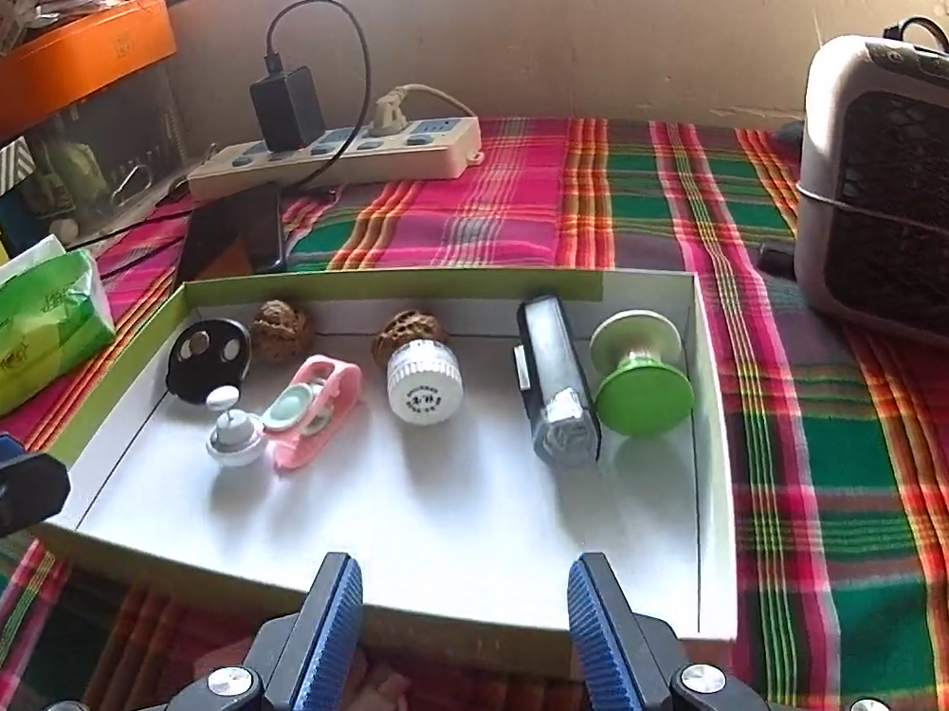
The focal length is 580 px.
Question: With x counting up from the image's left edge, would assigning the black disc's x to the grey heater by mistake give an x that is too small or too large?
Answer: Too small.

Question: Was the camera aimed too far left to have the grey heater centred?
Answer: Yes.

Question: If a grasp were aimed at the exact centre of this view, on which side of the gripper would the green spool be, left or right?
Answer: Right.

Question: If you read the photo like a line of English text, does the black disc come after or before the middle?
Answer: Before.

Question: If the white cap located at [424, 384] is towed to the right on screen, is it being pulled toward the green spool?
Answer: Yes.

